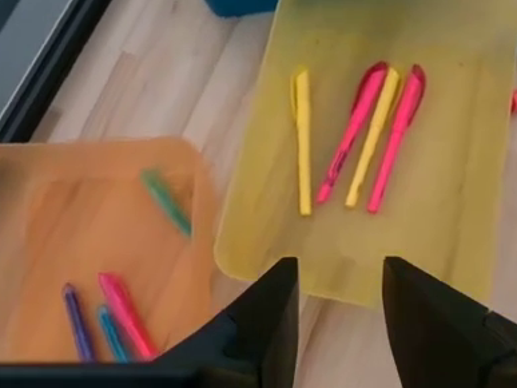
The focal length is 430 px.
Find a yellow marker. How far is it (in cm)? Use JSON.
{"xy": [302, 107], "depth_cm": 38.0}
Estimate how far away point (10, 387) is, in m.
0.03
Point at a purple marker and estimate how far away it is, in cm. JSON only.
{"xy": [74, 307], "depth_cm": 35.5}
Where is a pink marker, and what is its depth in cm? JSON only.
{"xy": [414, 86], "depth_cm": 37.5}
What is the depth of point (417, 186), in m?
0.37
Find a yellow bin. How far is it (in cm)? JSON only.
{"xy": [358, 19], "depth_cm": 40.3}
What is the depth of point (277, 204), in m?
0.37
